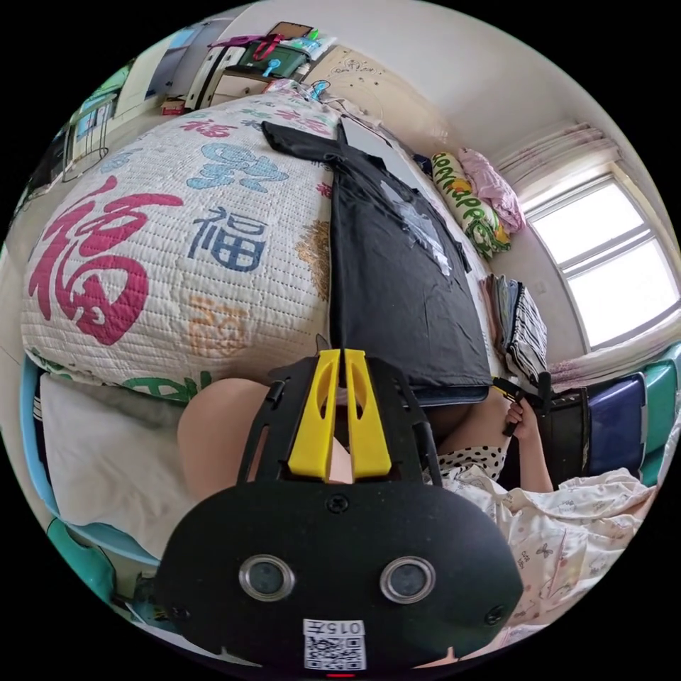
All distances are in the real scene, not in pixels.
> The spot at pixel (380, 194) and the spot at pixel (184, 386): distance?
63.1cm
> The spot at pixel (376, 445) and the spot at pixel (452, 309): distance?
52.3cm
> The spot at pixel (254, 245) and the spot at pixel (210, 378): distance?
19.6cm
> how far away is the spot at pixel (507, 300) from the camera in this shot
79.3cm
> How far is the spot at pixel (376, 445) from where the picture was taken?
6.8cm
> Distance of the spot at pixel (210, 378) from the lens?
25.3cm
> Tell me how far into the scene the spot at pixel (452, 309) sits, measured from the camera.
48.6cm
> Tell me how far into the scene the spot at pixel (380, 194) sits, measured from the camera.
45.4cm
